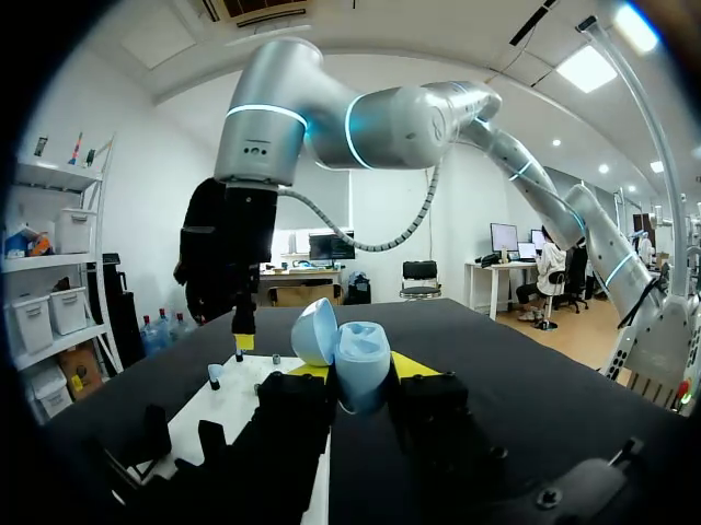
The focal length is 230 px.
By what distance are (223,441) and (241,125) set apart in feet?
0.872

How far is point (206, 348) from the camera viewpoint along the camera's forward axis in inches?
12.80

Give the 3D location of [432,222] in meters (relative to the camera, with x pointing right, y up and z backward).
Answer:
(0.880, 0.557, -2.755)

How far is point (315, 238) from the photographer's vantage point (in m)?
2.649

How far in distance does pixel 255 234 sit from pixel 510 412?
313 millimetres

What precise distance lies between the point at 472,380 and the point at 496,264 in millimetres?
2280

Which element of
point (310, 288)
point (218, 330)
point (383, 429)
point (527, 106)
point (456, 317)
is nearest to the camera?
point (383, 429)

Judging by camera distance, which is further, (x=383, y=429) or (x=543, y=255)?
(x=543, y=255)

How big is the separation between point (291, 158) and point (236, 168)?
60mm

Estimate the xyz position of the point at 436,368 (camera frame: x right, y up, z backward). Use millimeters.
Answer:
(99, -134, -275)

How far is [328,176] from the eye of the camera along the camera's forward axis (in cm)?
279.0

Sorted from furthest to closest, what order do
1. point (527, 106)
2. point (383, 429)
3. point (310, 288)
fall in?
1. point (527, 106)
2. point (310, 288)
3. point (383, 429)

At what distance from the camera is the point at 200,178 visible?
7.223ft

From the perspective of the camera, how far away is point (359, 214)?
2789 mm

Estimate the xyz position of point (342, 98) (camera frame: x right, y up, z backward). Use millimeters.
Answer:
(-21, 184, -203)

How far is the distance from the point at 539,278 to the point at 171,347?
2.687m

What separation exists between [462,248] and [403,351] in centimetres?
270.6

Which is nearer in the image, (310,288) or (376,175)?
(310,288)

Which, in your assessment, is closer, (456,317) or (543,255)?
(456,317)

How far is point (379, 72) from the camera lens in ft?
4.897

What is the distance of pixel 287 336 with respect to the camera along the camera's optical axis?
0.411 meters

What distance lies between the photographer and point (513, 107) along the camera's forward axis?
165.1 cm

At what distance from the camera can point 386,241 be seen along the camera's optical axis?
2806 millimetres
